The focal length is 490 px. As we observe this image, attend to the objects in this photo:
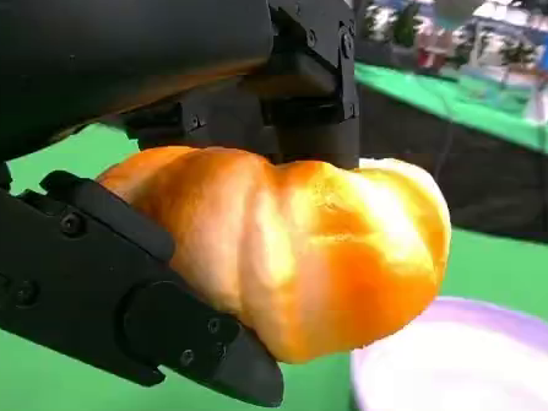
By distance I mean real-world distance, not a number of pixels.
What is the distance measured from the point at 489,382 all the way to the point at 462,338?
0.03 meters

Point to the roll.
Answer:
(313,254)

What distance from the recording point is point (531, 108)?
3.121ft

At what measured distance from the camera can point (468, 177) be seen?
964 mm

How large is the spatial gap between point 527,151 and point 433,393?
2.600 ft

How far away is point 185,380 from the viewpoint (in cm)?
25.8

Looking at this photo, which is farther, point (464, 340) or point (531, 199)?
point (531, 199)

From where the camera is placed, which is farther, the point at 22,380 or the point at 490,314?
the point at 490,314

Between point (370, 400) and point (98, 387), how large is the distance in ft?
0.45

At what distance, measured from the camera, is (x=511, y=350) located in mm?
319

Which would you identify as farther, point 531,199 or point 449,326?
point 531,199

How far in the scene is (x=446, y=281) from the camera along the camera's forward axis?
0.42 meters

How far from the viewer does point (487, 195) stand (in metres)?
0.97

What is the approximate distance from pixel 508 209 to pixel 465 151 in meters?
0.15

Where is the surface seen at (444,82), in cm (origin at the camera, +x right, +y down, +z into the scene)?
(41.2, -29.8, 115.3)

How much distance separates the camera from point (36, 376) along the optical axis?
242 mm

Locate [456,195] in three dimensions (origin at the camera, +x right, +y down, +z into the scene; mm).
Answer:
(374, -20, 982)

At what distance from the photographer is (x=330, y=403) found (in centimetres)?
26.3
